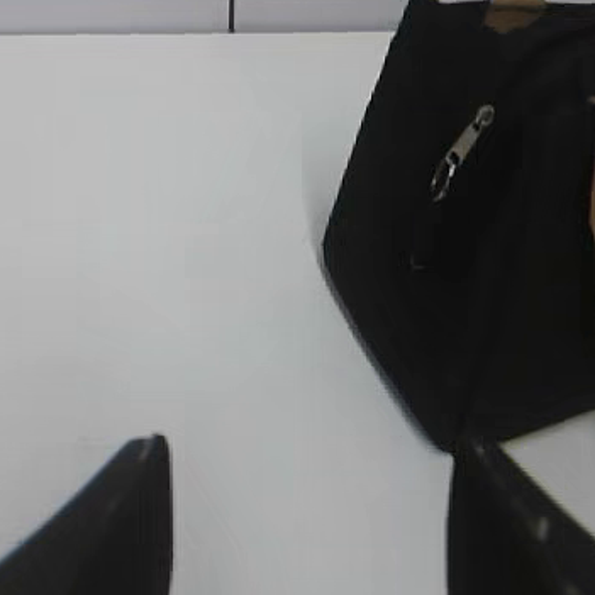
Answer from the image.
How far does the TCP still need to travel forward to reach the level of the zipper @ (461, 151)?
9.0 inches
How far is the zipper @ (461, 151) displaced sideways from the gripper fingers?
2.4 inches right
